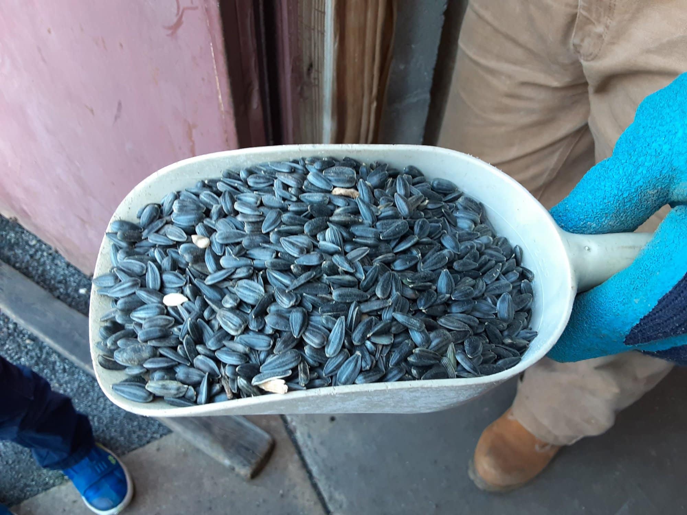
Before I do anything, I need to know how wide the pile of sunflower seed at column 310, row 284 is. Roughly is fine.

8 cm

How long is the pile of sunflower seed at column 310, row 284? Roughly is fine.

15 cm

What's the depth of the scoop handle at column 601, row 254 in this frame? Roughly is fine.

21 cm

